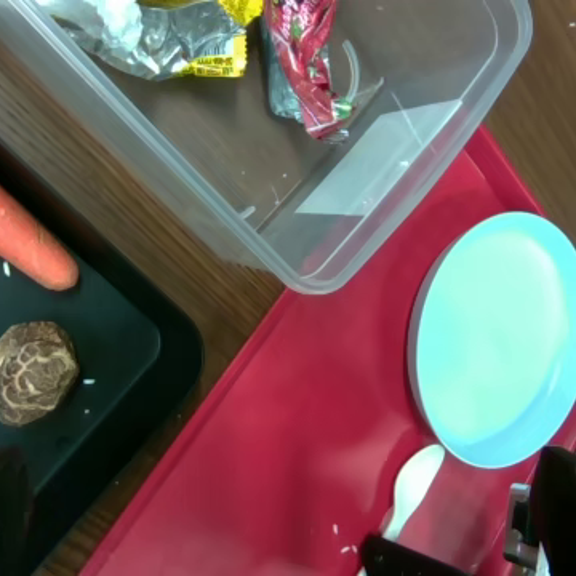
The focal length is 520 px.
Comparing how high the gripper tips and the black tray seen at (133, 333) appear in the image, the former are lower.
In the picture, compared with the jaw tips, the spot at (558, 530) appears lower.
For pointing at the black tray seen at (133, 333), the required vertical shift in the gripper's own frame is down.
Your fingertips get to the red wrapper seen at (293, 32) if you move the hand 4 mm right, 74 mm up and 242 mm forward.
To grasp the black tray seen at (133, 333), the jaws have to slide left.
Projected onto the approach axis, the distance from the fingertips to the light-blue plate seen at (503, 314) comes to 275 mm.
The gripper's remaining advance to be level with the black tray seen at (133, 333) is 158 mm.
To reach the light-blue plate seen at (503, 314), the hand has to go right.
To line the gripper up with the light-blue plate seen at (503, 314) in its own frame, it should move 165 mm right and 118 mm down.
